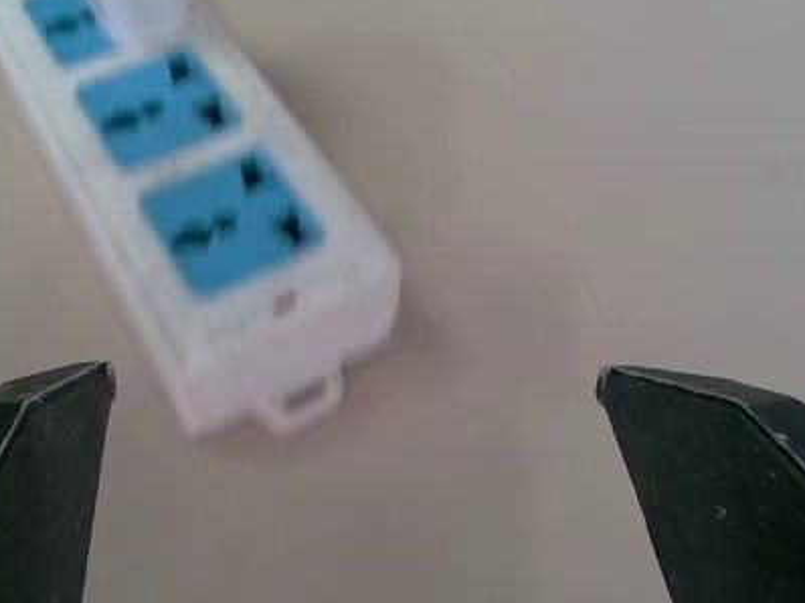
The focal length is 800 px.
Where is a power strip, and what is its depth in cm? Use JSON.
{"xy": [253, 276], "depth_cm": 17.4}
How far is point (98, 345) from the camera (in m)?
0.207
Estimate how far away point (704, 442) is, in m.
0.081
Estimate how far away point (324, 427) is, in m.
0.193
